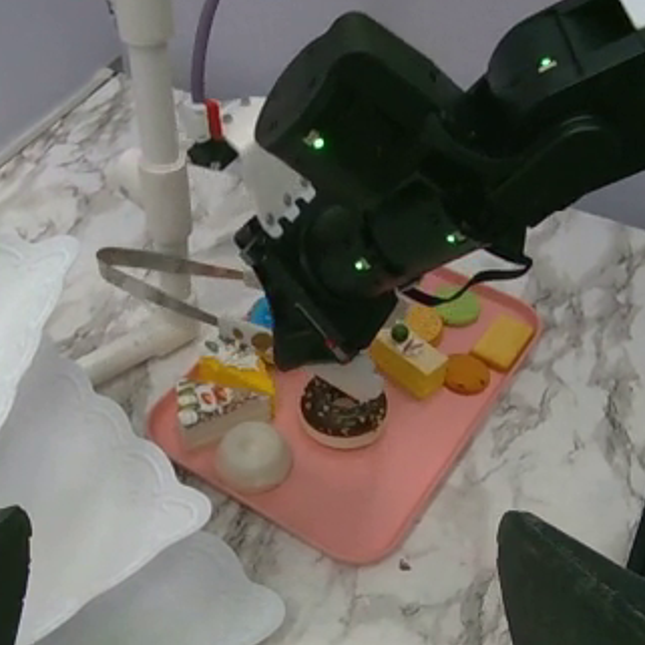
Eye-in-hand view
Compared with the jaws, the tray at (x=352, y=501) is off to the right.
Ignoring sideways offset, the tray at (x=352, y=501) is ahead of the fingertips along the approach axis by 10 inches.
